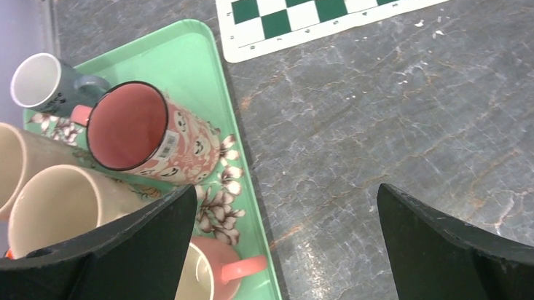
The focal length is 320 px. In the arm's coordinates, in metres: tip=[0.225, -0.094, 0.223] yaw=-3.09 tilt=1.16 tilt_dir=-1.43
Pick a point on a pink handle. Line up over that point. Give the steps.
Pink handle: at (248, 266)
Going straight down, the gripper lands at: (329, 219)
Error right in the image ≈ -0.060 m
Error up in the image ≈ -0.044 m
Image right, in the arm's axes = (cos(yaw), sin(yaw)) = (cos(-3.09), sin(-3.09)) = (-0.999, -0.052)
Image up, in the arm's axes = (-sin(yaw), cos(yaw)) = (0.052, -0.999)
Move = error right × image right + error up × image up = -0.060 × (-0.999, -0.052) + (-0.044) × (0.052, -0.999) = (0.058, 0.047) m
Target = tip + move = (0.225, -0.094) + (0.058, 0.047) = (0.283, -0.047) m
Distance to move = √(0.058² + 0.047²) = 0.075 m
Lined up before the move (within 0.02 m)? 0.075 ≥ 0.02, so no
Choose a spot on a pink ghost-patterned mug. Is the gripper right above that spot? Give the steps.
Pink ghost-patterned mug: at (123, 123)
Going straight down, the gripper lands at: (329, 219)
Error right in the image ≈ -0.192 m
Error up in the image ≈ 0.091 m
Image right, in the arm's axes = (cos(yaw), sin(yaw)) = (cos(-3.09), sin(-3.09)) = (-0.999, -0.052)
Image up, in the arm's axes = (-sin(yaw), cos(yaw)) = (0.052, -0.999)
Move = error right × image right + error up × image up = -0.192 × (-0.999, -0.052) + 0.091 × (0.052, -0.999) = (0.197, -0.081) m
Target = tip + move = (0.225, -0.094) + (0.197, -0.081) = (0.422, -0.175) m
Distance to move = √(0.197² + (-0.081)²) = 0.213 m
Lined up (within 0.02 m)? 0.213 ≥ 0.02, so no
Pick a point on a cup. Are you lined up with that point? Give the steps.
Cup: at (50, 88)
Going straight down, the gripper lands at: (329, 219)
Error right in the image ≈ -0.313 m
Error up in the image ≈ 0.151 m
Image right, in the arm's axes = (cos(yaw), sin(yaw)) = (cos(-3.09), sin(-3.09)) = (-0.999, -0.052)
Image up, in the arm's axes = (-sin(yaw), cos(yaw)) = (0.052, -0.999)
Move = error right × image right + error up × image up = -0.313 × (-0.999, -0.052) + 0.151 × (0.052, -0.999) = (0.321, -0.135) m
Target = tip + move = (0.225, -0.094) + (0.321, -0.135) = (0.546, -0.229) m
Distance to move = √(0.321² + (-0.135)²) = 0.348 m
Lined up (within 0.02 m)? 0.348 ≥ 0.02, so no
